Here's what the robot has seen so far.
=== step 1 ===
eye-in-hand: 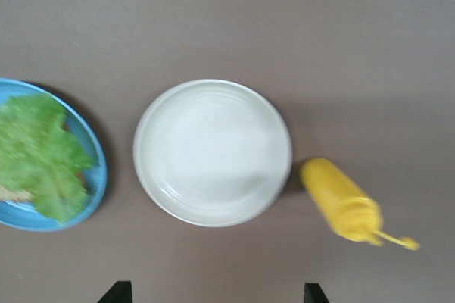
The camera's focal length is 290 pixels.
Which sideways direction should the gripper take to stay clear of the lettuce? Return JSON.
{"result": "right"}
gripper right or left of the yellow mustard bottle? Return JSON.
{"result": "left"}
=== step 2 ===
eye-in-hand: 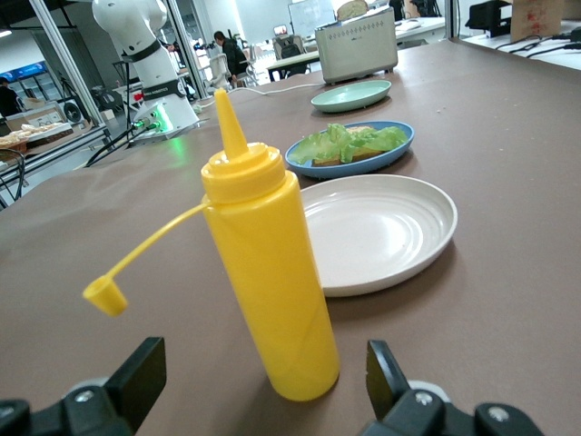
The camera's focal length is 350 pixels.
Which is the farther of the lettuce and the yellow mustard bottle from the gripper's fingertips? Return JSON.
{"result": "lettuce"}
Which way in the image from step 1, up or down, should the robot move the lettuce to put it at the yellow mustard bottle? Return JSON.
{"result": "down"}
